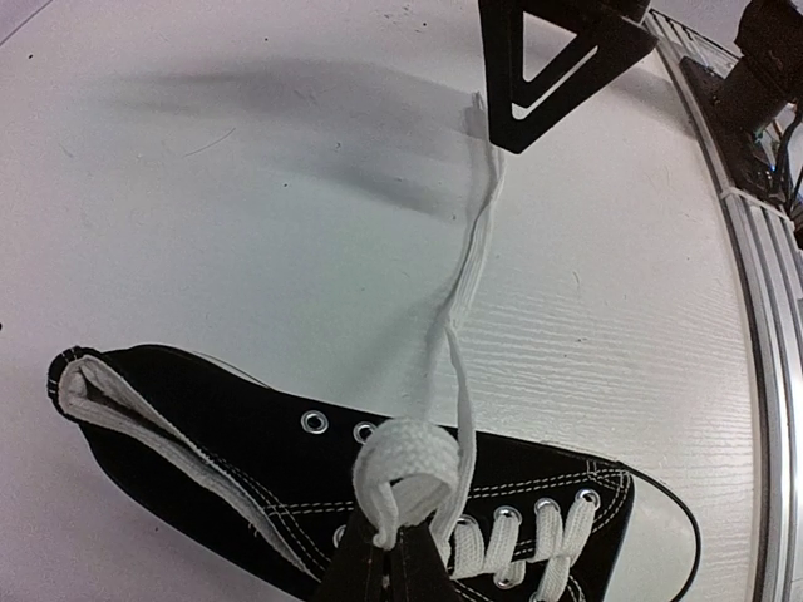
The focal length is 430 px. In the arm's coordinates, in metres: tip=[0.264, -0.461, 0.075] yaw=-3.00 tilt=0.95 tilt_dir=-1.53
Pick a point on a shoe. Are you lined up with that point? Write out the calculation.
Shoe: pixel (241, 463)
Going straight down, the gripper lands at: (369, 508)
Gap right in the image ≈ -0.043 m
Gap up in the image ≈ 0.012 m
Image right, in the arm's axes = (cos(yaw), sin(yaw)) = (cos(-3.00), sin(-3.00)) = (-0.990, -0.141)
Image up, in the arm's axes = (-sin(yaw), cos(yaw)) = (0.141, -0.990)
Move = gap right * image right + gap up * image up = -0.043 * (-0.990, -0.141) + 0.012 * (0.141, -0.990) = (0.044, -0.006) m
Target = tip + move = (0.264, -0.461) + (0.044, -0.006) = (0.308, -0.467) m
Distance to move = sqrt(0.044^2 + (-0.006)^2) = 0.044 m
Lined up (within 0.02 m)? 0.044 >= 0.02, so no
